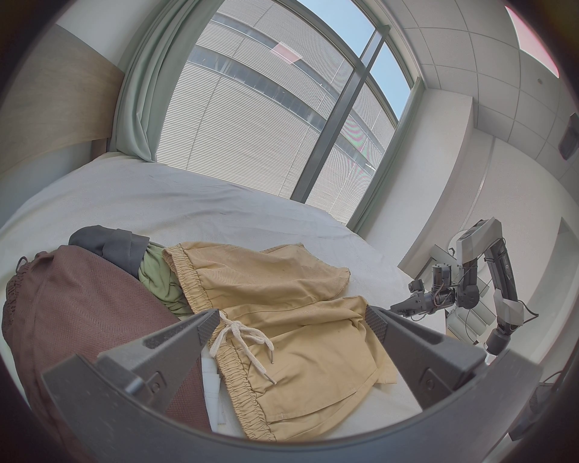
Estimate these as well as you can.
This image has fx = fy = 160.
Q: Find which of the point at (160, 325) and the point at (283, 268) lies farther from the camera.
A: the point at (283, 268)
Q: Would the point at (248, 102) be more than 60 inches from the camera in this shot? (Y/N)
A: N
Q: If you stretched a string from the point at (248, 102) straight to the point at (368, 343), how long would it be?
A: approx. 57 inches
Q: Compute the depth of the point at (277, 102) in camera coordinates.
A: approx. 40 inches
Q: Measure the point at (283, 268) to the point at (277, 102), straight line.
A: approx. 51 inches
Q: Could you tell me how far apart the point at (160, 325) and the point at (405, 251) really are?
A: approx. 90 inches
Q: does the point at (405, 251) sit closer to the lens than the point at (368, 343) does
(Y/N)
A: N
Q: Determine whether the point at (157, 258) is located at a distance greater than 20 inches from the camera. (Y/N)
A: N
